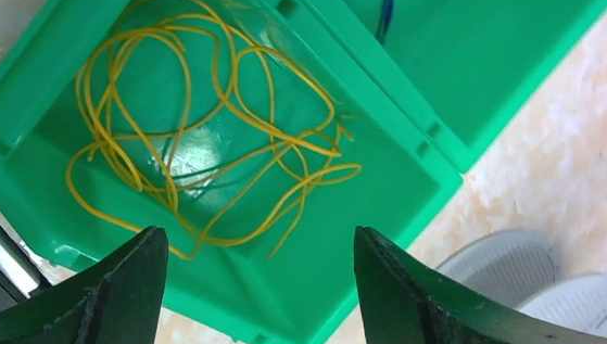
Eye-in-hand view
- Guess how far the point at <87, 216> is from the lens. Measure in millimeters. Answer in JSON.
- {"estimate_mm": 176}
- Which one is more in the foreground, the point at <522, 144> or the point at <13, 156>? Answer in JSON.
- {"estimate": "point at <13, 156>"}
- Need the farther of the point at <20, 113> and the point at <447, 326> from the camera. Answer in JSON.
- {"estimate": "point at <20, 113>"}
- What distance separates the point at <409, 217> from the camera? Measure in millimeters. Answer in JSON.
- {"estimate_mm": 223}
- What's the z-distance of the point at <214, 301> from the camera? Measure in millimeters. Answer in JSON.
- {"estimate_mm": 194}
